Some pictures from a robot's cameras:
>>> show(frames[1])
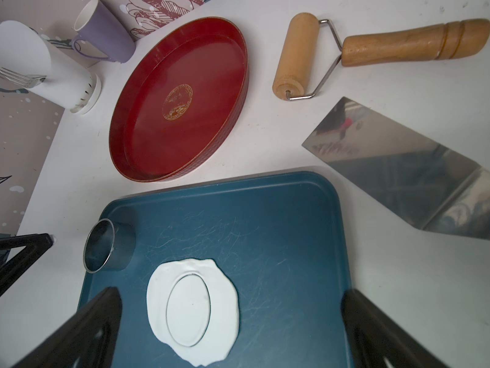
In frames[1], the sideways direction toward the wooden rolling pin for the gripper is right.
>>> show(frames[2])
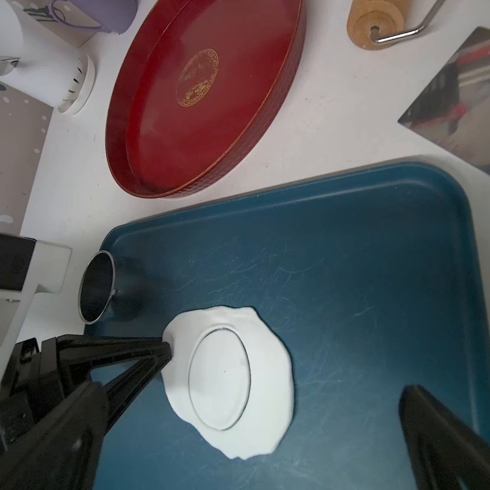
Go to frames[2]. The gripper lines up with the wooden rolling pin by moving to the right.
